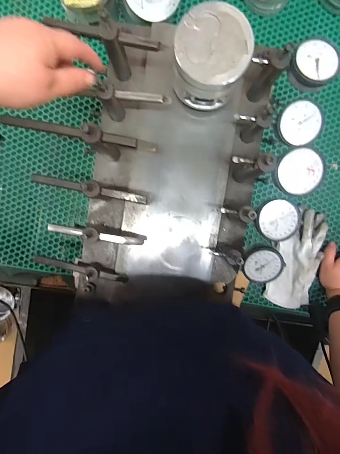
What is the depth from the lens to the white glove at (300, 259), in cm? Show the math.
Edge pixels: (312, 209), (283, 308)
Actual span parallel to the image plane ≈ 20.8 cm
Span in pixels = √((312 - 283)² + (308 - 209)²) = 103 px
Focal length ≈ 260 px
Depth = focal length × actual span / span in pixels = 260 × 20.8 / 103 = 52.5 cm
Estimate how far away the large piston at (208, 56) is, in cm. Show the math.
Edge pixels: (213, 1), (213, 110)
Actual span parallel to the image plane ≈ 14.1 cm
Span in pixels = 110 - 1 = 109 px
Depth = focal length × actual span / span in pixels = 260 × 14.1 / 109 = 33.6 cm
